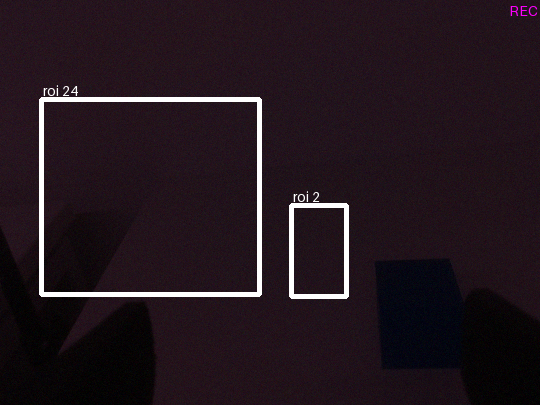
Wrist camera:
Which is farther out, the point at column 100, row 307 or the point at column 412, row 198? point at column 412, row 198
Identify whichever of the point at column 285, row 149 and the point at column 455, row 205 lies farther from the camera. point at column 285, row 149
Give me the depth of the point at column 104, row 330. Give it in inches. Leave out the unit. 4.0
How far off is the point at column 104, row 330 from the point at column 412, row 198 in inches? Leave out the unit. 18.6
